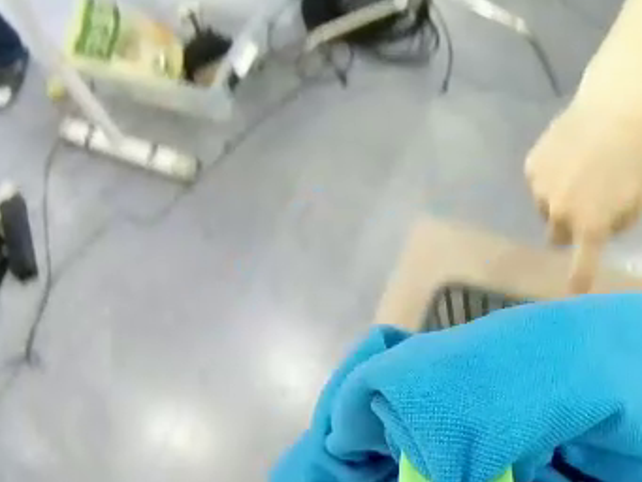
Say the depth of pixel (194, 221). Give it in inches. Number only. 73.1
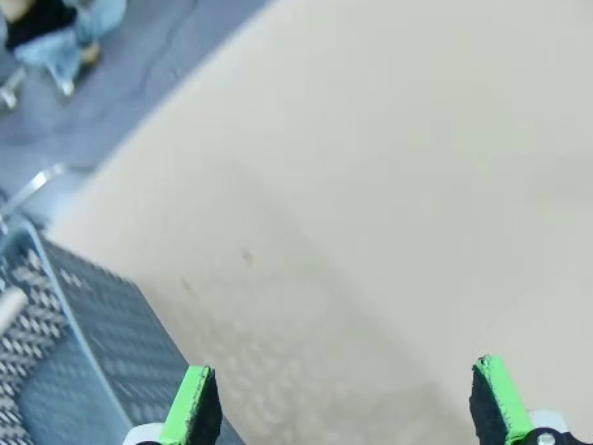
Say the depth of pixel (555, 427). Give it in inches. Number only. 3.4
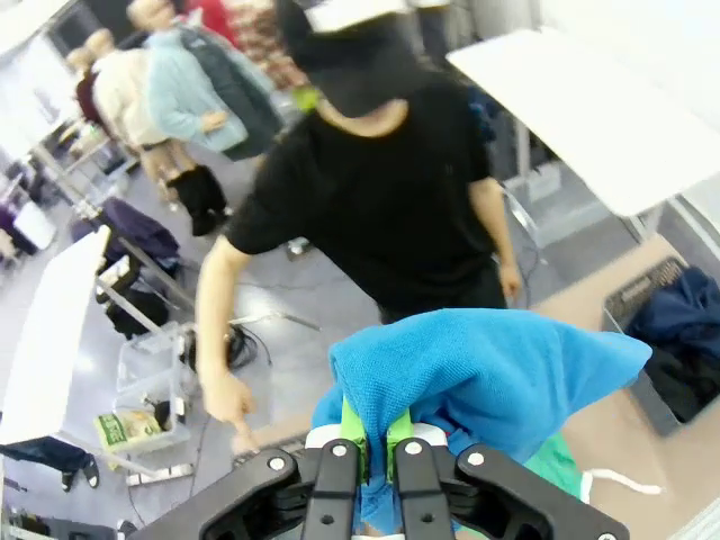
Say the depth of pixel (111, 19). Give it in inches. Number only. 143.6
